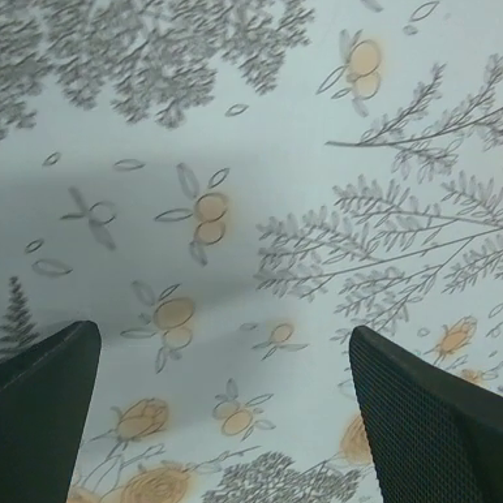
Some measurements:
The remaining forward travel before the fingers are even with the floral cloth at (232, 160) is four centimetres.
